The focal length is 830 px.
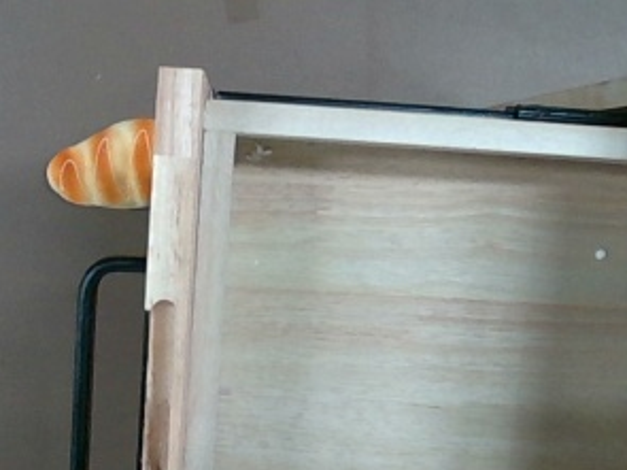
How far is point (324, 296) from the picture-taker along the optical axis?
0.419m

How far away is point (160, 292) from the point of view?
31.0 cm

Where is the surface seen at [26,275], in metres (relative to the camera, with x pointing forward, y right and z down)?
(0.605, -0.217, 0.031)

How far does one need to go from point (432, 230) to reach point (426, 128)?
0.079 meters

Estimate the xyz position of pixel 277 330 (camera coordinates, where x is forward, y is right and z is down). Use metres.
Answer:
(0.418, -0.019, 0.049)

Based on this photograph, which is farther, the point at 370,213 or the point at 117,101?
the point at 117,101

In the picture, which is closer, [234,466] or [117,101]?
[234,466]

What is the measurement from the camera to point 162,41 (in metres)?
0.602

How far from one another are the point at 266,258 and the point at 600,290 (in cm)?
17.0

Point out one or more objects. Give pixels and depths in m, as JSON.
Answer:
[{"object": "open drawer", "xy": [434, 428], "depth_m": 0.432}]

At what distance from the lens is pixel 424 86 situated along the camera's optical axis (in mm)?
626

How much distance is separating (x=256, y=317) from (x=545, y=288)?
0.483 feet

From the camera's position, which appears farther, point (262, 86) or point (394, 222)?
point (262, 86)

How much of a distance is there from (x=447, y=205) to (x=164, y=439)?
0.607ft

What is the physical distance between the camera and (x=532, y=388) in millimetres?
435

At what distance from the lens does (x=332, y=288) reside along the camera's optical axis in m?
0.420

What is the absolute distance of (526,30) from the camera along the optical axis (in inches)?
24.83

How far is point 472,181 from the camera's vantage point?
42.1 centimetres
